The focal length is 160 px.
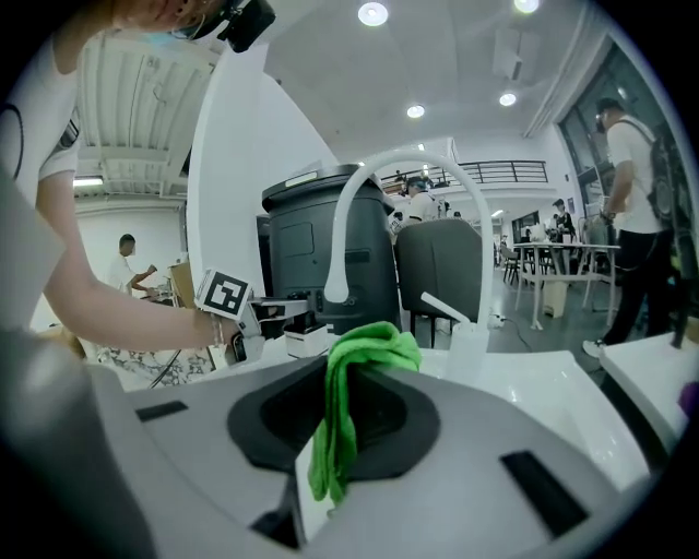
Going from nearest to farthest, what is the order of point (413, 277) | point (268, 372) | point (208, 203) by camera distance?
1. point (268, 372)
2. point (208, 203)
3. point (413, 277)

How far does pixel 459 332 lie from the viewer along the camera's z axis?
0.657 ft

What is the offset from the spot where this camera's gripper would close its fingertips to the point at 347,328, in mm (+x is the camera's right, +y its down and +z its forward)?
(31, 135, 500)

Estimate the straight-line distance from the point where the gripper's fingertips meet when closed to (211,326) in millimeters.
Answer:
222

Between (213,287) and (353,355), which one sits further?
(213,287)

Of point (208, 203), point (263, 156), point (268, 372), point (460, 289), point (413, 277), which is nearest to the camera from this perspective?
point (268, 372)

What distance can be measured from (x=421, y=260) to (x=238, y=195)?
0.778 metres

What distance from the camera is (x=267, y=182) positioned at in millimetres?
1550

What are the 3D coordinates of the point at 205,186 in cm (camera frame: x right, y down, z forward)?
(-47.6, -32.5, 43.6)

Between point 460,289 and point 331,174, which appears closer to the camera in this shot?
point 331,174

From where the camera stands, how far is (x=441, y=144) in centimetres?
384.5

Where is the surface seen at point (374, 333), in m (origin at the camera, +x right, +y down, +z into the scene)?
(0.020, 0.034, 0.098)

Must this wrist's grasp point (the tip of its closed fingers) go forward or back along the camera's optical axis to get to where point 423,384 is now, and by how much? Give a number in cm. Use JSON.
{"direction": "back", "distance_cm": 4.4}

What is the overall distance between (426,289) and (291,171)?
2071 mm

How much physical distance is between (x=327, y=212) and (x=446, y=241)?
0.453m

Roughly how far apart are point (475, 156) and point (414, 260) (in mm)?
5711

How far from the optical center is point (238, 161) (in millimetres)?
526

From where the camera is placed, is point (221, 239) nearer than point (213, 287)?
No

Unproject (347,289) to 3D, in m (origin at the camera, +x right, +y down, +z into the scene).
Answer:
(0.007, 0.014, 0.194)

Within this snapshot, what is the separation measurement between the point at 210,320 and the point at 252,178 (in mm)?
650

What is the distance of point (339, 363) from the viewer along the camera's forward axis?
0.302 feet

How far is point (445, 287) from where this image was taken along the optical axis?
1.975 ft

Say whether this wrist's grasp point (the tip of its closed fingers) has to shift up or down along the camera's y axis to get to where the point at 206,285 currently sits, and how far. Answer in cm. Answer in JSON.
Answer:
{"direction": "up", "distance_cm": 4.3}

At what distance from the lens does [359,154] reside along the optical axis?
4.962 meters

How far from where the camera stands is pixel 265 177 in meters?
1.529

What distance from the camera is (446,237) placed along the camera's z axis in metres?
0.536

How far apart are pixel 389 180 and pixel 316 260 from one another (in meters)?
5.754
